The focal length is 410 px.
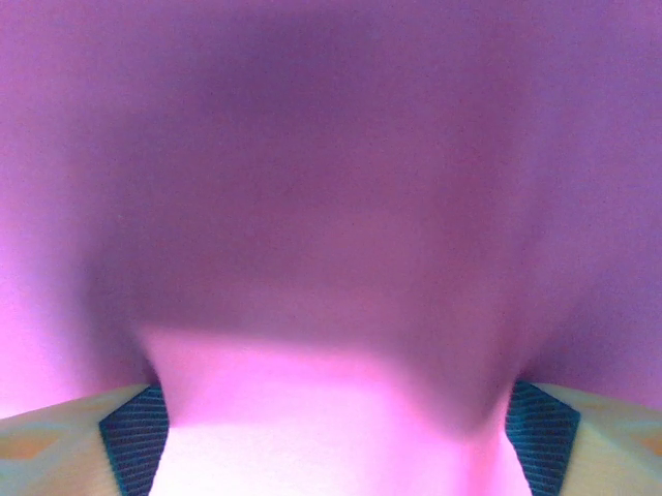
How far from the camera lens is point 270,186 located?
0.072 m

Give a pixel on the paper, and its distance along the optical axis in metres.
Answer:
[331,206], 0.073 metres

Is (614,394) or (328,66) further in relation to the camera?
(614,394)

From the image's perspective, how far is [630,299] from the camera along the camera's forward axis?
8.0cm

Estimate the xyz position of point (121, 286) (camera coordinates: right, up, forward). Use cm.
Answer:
(-4.2, -0.7, 8.0)

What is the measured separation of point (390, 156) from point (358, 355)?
4.2 cm

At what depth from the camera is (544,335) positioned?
0.083 m

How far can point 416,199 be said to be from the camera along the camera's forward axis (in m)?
0.073

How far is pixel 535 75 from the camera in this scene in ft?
0.212

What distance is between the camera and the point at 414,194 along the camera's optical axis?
0.237ft

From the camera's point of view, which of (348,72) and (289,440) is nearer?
(348,72)

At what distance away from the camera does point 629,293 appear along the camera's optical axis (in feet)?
0.260

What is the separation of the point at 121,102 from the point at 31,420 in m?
0.058

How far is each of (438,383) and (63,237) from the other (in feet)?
0.267

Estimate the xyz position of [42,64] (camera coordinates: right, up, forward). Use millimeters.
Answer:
(-47, 31, 65)

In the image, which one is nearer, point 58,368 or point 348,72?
point 348,72

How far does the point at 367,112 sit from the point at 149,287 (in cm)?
5.4

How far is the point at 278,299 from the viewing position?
0.081m
